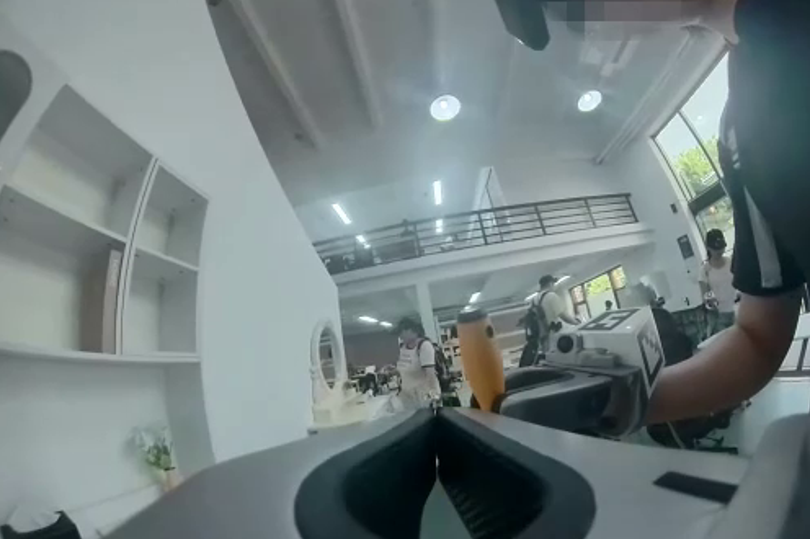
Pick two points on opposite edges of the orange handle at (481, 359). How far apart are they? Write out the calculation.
Real size ≈ 2.7 cm
Opposite edges: (463, 363), (502, 356)
Size in pixels = √((502 − 463)² + (363 − 356)²) = 40 px
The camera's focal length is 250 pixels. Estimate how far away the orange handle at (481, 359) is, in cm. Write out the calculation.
Depth = focal length × real size ÷ size in pixels = 250 × 2.7 ÷ 40 = 16.9 cm
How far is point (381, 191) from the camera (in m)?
5.188
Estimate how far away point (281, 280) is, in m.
1.848
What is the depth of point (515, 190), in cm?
498.9
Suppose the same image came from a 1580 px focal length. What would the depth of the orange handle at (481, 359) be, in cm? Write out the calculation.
Depth = focal length × real size ÷ size in pixels = 1580 × 2.7 ÷ 40 = 106.7 cm
